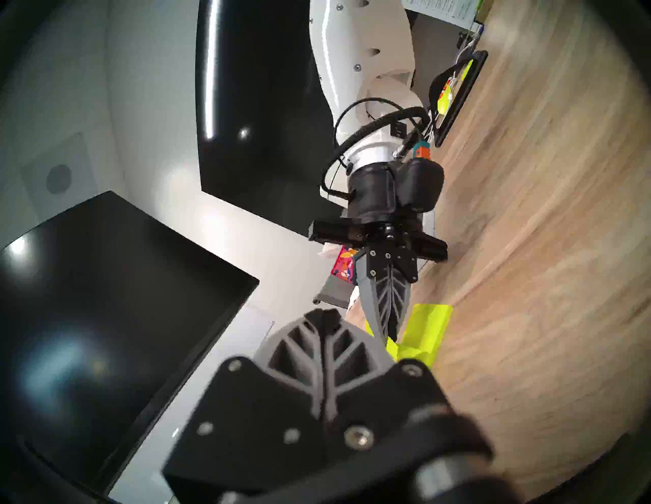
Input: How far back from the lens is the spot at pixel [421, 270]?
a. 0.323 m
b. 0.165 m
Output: a
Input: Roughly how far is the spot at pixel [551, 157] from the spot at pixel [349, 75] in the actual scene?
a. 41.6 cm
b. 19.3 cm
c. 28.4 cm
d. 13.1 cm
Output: b
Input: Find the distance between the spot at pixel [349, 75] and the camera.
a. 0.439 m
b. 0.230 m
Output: b
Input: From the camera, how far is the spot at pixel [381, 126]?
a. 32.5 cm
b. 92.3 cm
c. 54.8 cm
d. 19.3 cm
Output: d
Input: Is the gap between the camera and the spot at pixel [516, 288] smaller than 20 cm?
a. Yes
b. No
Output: a
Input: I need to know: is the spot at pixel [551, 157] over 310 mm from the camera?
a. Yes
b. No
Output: b
